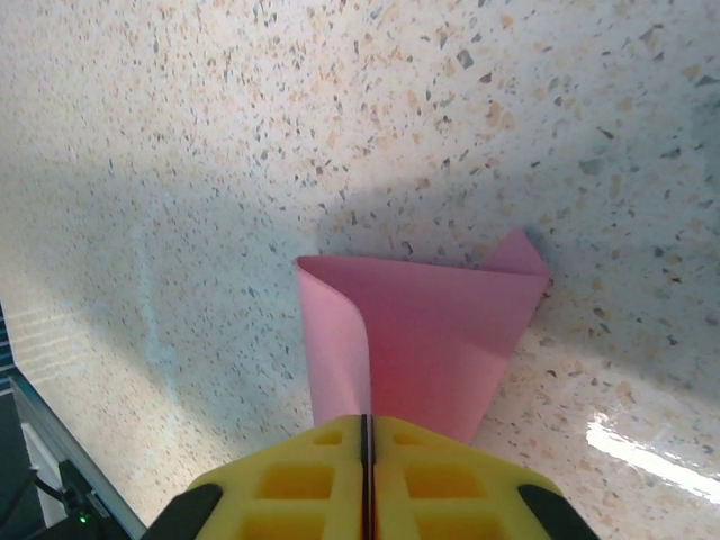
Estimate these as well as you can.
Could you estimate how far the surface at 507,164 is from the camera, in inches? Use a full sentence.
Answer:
The surface at 507,164 appears at a camera distance of 4.2 in.
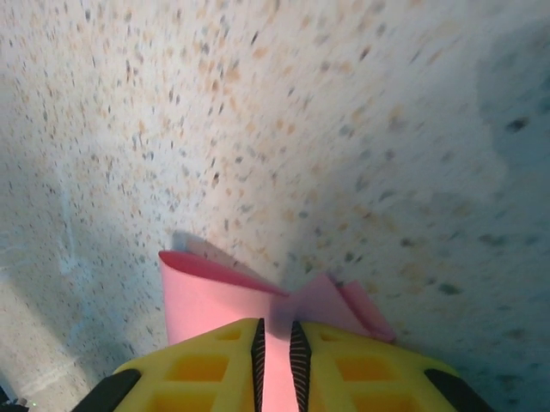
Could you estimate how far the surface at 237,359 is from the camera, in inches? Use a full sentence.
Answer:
The surface at 237,359 appears at a camera distance of 2.6 in.
